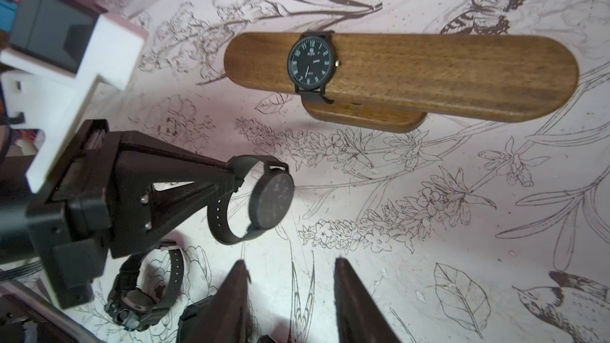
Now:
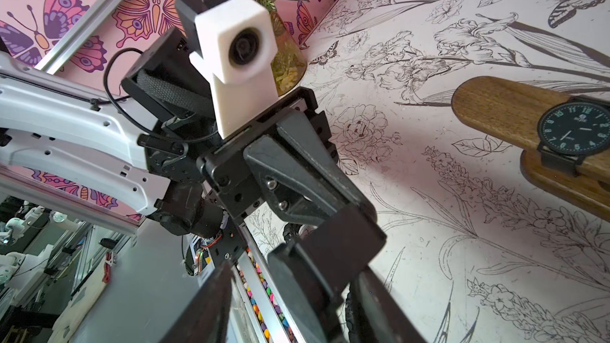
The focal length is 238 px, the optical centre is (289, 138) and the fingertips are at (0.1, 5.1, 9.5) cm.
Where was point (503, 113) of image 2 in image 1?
[264, 66]
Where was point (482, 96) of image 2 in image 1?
[245, 55]
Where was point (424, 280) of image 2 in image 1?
[269, 254]
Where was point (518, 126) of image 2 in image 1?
[278, 75]
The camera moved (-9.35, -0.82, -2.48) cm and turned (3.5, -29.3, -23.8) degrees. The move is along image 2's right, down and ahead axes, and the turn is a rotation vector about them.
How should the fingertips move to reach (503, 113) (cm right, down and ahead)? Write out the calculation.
Same point in image 1: (264, 66)
Lens distortion: small
Without the rotation = (264, 66) rotated by (-3.5, 29.3, 23.8) degrees = (420, 97)
Shift in x = 420 - 503 = -83 px
Pixels from centre = 420 - 289 = 131 px
Depth = (focal length × move right - pixels from centre × move ahead) / shift = (238 × (-9.35) - 131 × (-2.48)) / (-83) = (-2225.3 - (-324.88)) / (-83) = -1900.42 / (-83) = 22.9 cm
Right of the camera ≈ 20.6 cm
Down from the camera ≈ -2.2 cm
From the fingertips = (right, down, depth) - fingertips = (20.6, -2.2, 22.9) - (0.1, 5.1, 9.5) = (20.5, -7.3, 13.4) cm
Between the fingers? no
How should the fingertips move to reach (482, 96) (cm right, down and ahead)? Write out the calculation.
Same point in image 1: (245, 55)
Lens distortion: small
Without the rotation = (245, 55) rotated by (-3.5, 29.3, 23.8) degrees = (404, 81)
Shift in x = 404 - 482 = -78 px
Pixels from centre = 404 - 289 = 115 px
Depth = (focal length × move right - pixels from centre × move ahead) / shift = (238 × (-9.35) - 115 × (-2.48)) / (-78) = (-2225.3 - (-285.2)) / (-78) = -1940.1 / (-78) = 24.9 cm
Right of the camera ≈ 20.2 cm
Down from the camera ≈ -4.0 cm
From the fingertips = (right, down, depth) - fingertips = (20.2, -4.0, 24.9) - (0.1, 5.1, 9.5) = (20.1, -9.1, 15.4) cm
Between the fingers? no
